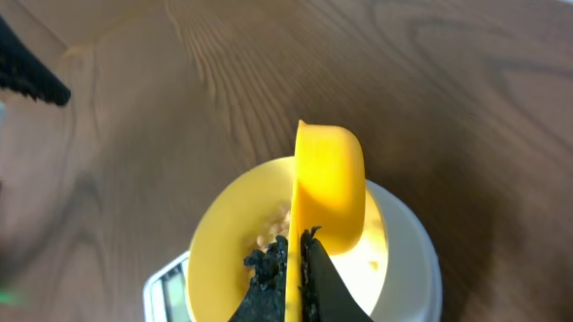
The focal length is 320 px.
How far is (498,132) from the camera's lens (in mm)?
251

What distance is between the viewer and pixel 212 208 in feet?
0.682

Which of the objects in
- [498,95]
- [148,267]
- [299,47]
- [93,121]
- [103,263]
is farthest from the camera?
[93,121]

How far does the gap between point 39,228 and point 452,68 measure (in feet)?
1.726

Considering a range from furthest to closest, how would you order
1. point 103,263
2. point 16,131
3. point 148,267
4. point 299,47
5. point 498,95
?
point 16,131 > point 299,47 > point 103,263 > point 148,267 > point 498,95

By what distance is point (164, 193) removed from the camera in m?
0.357

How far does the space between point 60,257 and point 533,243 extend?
17.80 inches

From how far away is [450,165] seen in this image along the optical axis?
251 millimetres

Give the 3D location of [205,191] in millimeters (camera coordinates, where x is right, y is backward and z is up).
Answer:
(-85, -335, -32)

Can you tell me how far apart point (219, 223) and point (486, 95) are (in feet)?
0.817

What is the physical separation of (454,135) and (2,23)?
12.39 inches

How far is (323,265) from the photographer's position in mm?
77

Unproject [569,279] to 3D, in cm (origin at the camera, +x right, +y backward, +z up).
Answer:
(16.6, -18.6, -7.0)

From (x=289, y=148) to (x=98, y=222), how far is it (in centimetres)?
24.5

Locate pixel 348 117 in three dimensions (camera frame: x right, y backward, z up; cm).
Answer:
(6.3, -31.9, 4.4)

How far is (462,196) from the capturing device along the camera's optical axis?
0.235 meters

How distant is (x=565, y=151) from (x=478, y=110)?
2.65 inches

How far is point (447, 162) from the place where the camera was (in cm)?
25.3

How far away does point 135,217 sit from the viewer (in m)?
0.353

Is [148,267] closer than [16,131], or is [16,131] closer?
[148,267]

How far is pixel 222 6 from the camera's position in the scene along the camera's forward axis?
584 millimetres

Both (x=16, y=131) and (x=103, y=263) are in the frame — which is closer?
(x=103, y=263)

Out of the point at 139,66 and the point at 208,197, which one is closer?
the point at 208,197
